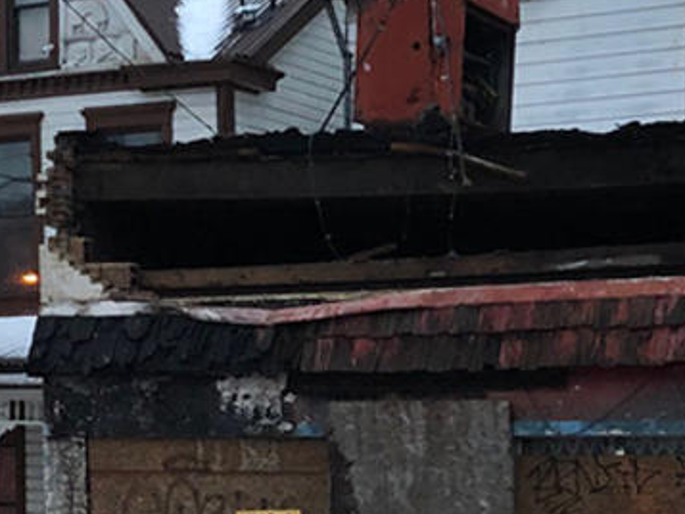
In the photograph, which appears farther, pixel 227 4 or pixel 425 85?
pixel 227 4

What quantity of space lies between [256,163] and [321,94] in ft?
31.5

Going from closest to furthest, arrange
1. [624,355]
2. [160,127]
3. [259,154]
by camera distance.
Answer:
1. [624,355]
2. [259,154]
3. [160,127]

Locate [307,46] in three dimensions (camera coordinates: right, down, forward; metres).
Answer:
(-0.45, -2.76, 22.72)

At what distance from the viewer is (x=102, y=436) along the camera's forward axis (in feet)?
44.6

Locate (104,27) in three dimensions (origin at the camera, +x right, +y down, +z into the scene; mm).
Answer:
(-3016, -2917, 22181)

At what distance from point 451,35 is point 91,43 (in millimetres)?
9872

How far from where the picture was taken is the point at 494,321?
12.0 m

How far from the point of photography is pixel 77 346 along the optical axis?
13625mm

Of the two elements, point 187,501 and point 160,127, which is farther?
point 160,127

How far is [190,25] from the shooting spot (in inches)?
890

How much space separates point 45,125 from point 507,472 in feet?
39.9

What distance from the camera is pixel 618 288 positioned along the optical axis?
38.2ft

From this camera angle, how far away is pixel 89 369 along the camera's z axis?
13.5 m

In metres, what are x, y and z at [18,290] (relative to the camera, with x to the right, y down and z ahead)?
(-4.19, 0.44, 22.64)

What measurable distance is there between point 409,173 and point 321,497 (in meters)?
2.51

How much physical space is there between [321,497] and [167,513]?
4.46 feet

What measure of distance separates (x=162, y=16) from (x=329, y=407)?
10749mm

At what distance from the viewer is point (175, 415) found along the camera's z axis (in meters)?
13.3

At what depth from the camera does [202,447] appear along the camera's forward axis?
13.2m

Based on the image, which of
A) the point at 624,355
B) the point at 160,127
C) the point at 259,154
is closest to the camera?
the point at 624,355

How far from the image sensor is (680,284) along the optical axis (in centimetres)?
1142
